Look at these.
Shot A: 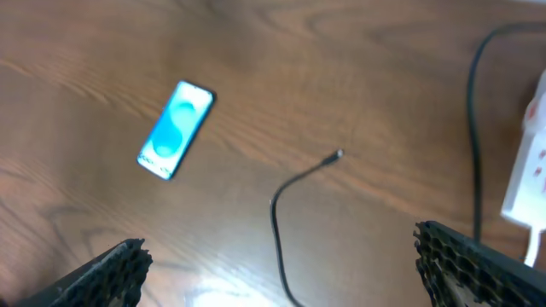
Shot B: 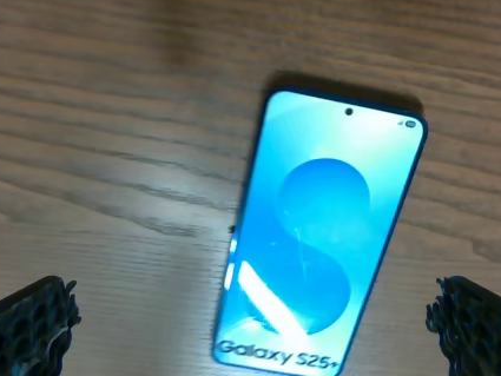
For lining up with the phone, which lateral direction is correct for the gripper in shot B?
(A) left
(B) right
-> B
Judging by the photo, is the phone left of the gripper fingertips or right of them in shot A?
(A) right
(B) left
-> B
